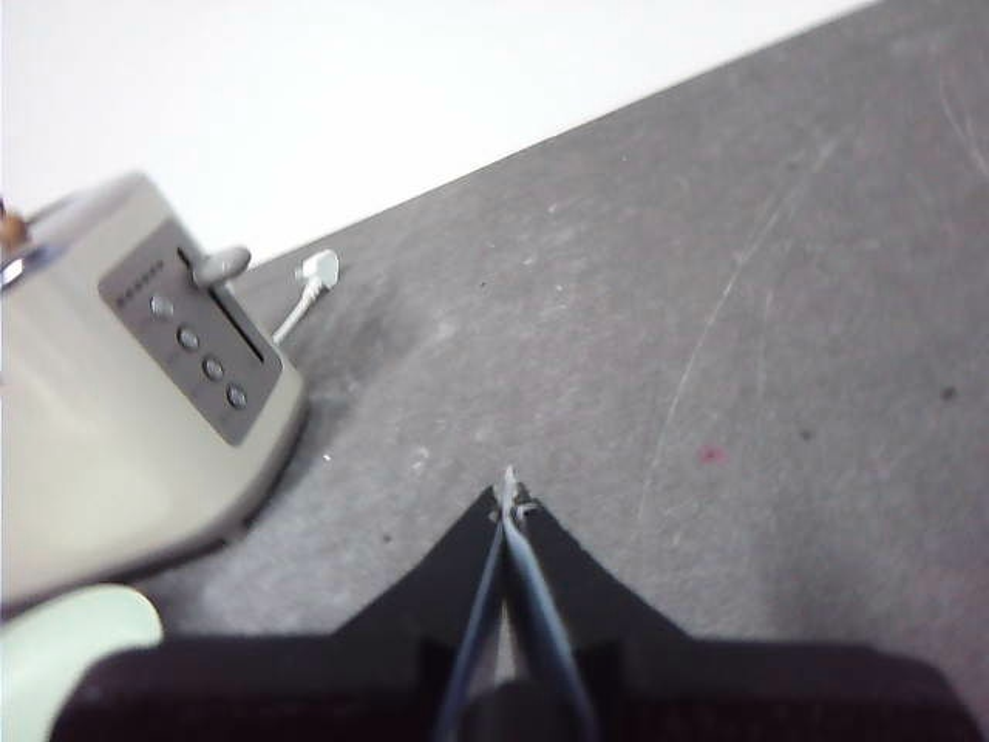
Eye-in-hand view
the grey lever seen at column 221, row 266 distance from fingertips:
323 millimeters
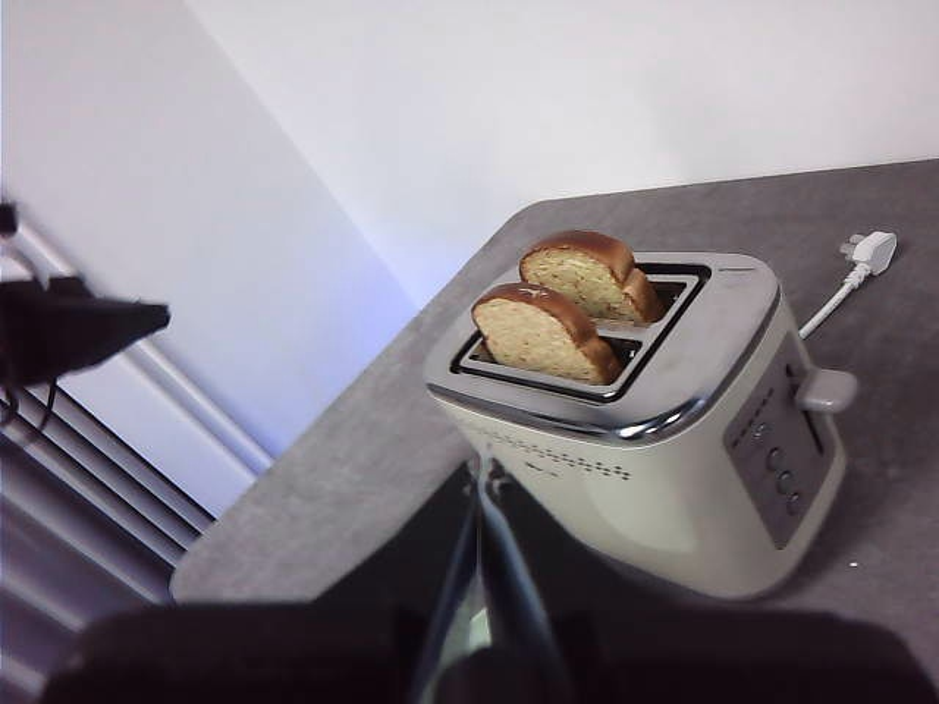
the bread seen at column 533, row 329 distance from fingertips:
318 millimeters
